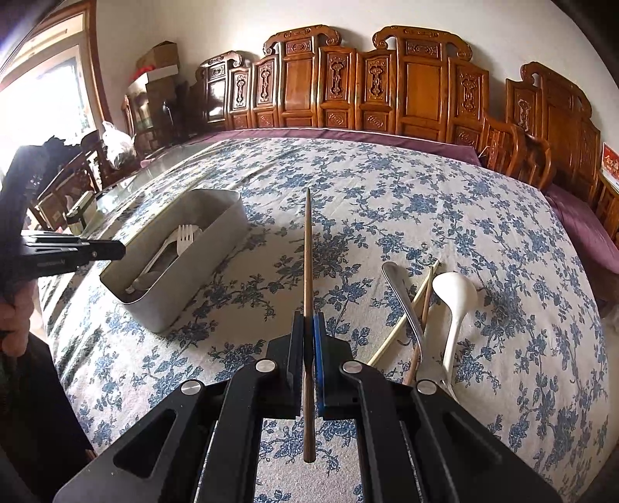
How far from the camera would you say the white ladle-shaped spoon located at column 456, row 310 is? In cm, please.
Its depth is about 18.5 centimeters.
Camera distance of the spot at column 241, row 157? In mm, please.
It's roughly 587 millimeters from the lens.
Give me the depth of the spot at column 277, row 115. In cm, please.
Close to 128.2 centimeters.
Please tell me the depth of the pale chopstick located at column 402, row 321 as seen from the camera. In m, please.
It's roughly 0.202 meters from the lens.
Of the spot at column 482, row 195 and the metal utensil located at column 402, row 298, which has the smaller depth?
It looks like the metal utensil located at column 402, row 298 is nearer.
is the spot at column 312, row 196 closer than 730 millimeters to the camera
Yes
